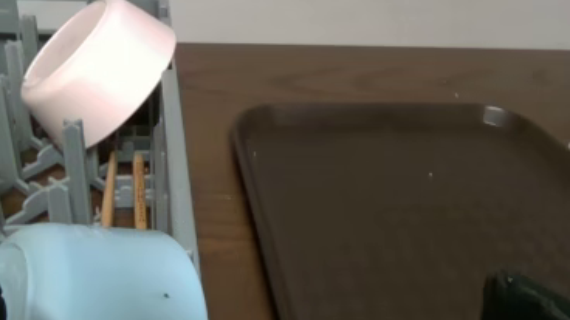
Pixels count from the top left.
Operator: Which is farther out, point (288, 13) or point (180, 161)?
Robot: point (288, 13)
Operator: Could you check which is nearer to the camera, point (194, 53) or point (525, 169)?
Robot: point (525, 169)
Operator: For the log: distance between point (406, 300) and point (288, 13) in cm?
Robot: 39.4
Operator: the depth at point (406, 300) in cm?
Robot: 31.8
